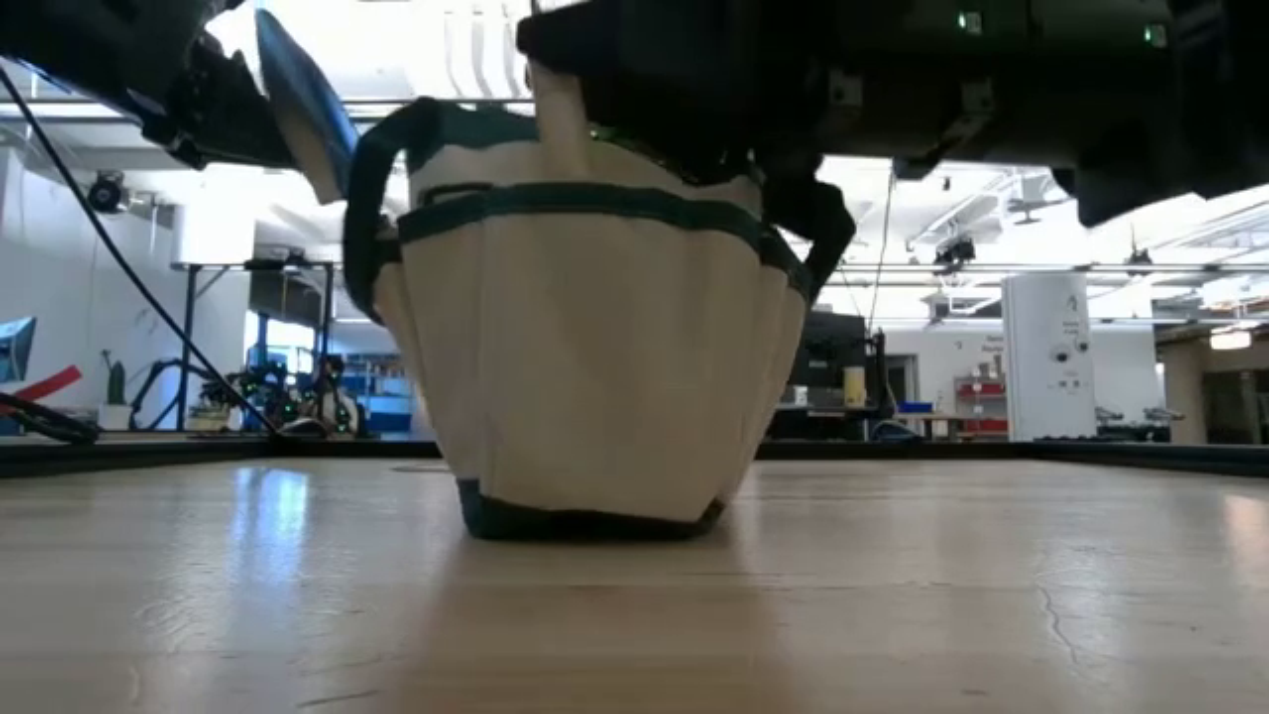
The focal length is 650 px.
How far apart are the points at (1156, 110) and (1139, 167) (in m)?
0.02
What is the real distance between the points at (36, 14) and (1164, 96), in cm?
48.5
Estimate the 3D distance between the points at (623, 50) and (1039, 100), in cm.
13.0
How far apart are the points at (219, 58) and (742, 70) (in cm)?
31.9
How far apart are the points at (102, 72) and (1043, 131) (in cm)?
43.8
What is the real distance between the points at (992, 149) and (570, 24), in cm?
14.6
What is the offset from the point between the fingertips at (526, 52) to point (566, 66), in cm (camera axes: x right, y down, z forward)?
1.4, 0.9, -1.0
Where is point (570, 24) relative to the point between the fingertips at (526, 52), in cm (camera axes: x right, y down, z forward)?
1.6, -0.3, -1.3
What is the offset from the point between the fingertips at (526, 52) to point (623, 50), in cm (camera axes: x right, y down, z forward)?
3.3, 0.9, -2.0
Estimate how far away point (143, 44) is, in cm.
29.0
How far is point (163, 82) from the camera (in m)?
0.29
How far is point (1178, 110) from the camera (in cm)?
20.4
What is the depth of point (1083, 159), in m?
0.22
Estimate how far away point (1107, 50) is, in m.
0.20
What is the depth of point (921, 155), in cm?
22.3
